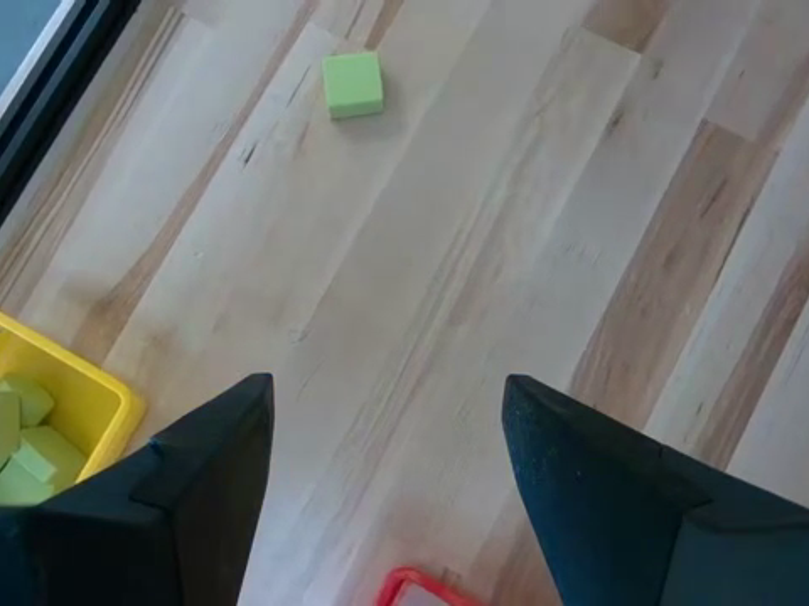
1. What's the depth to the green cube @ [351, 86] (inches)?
11.7 in
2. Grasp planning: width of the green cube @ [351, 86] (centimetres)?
3.1 cm
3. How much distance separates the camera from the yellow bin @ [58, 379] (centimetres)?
29.8 cm
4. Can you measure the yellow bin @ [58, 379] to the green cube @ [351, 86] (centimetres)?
22.7 cm
